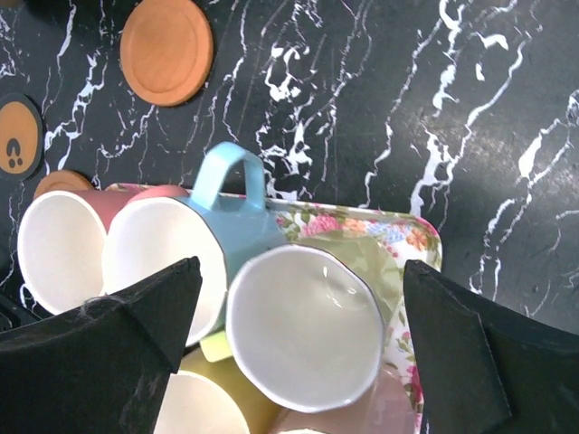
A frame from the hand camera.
(1) If the gripper was sweeping rightward in the camera view to line up with the pink cup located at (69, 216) and stopped now, which describes its error, stopped short or overshot?
Solution: Overshot.
(2) If the gripper closed right now aiming at the pink cup, on which side of the pink cup, from the camera's view, would the gripper close, right or left?
Solution: Right.
(3) Is the pixel column number of the orange coaster located at (167, 45) lower than that of the image's centre column?
Solution: Yes.
